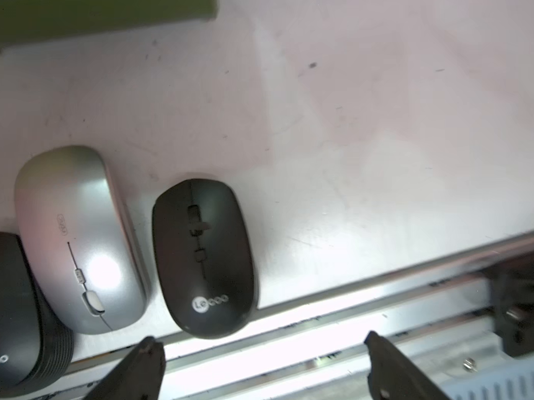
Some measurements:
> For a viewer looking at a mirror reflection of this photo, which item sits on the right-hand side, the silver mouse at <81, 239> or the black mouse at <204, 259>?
The silver mouse
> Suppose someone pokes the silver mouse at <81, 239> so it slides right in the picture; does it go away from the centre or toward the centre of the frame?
Toward the centre
